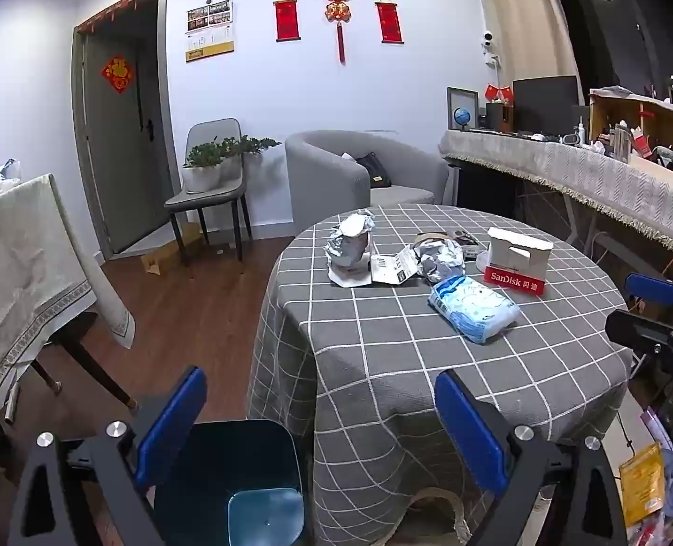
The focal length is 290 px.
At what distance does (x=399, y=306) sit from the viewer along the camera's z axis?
0.259 m

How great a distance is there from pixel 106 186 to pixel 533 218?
3081mm

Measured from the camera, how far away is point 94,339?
3.130 feet

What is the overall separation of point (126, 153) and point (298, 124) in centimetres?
160.8

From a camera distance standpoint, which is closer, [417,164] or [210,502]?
[210,502]

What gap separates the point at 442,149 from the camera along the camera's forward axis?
168.0cm

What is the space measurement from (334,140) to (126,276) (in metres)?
1.543

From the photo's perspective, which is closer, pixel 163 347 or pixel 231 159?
pixel 163 347

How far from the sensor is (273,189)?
1737 millimetres

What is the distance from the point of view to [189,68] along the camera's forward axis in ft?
4.224

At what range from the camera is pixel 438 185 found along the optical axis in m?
1.356

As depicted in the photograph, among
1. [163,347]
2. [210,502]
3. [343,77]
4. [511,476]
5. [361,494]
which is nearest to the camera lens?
[511,476]

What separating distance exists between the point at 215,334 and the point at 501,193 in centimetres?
178.5

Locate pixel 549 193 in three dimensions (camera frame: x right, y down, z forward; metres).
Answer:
(1.211, -0.466, 1.264)

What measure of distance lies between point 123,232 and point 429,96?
8.422 feet

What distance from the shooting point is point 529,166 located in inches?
37.90

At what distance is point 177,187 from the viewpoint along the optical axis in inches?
65.11

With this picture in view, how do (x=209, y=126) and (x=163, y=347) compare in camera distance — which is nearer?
(x=163, y=347)

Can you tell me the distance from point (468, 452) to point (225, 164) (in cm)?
166.4

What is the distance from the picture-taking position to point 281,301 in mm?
279

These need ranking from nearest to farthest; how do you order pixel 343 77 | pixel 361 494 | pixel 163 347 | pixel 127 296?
pixel 361 494 < pixel 163 347 < pixel 127 296 < pixel 343 77

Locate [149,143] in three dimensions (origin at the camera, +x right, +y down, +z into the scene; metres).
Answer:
(-1.725, -1.257, 2.089)

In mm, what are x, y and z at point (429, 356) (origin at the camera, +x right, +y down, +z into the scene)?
(69, 61, 199)
